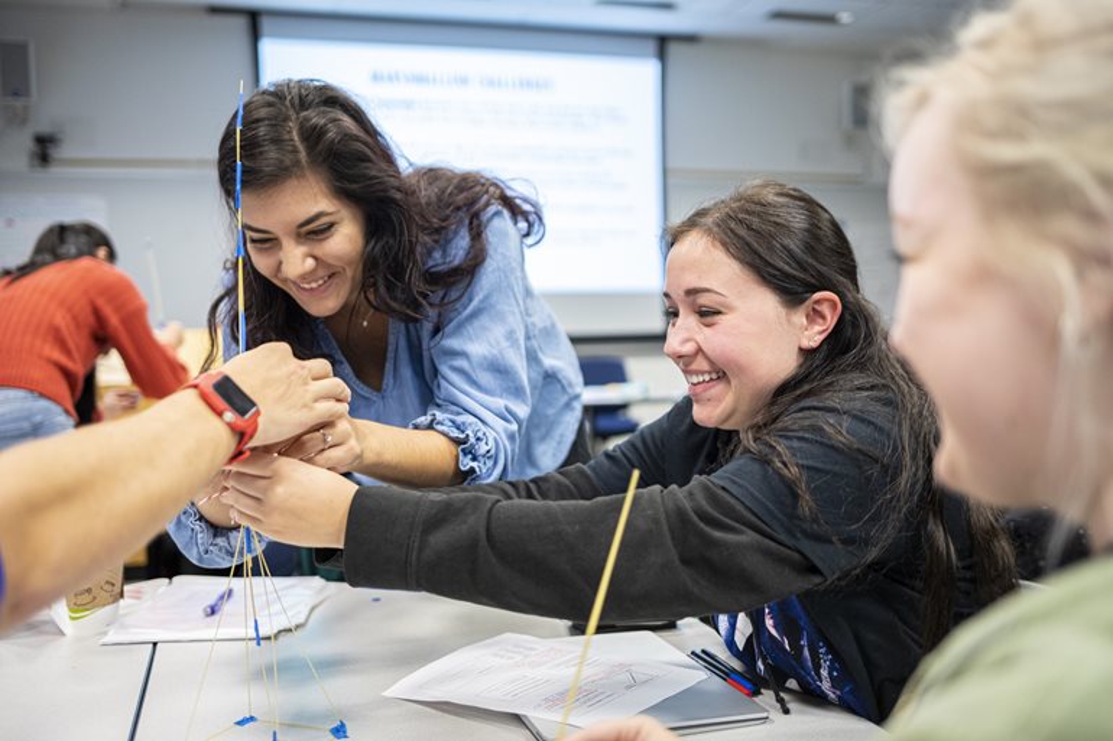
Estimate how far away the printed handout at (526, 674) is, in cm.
118.8
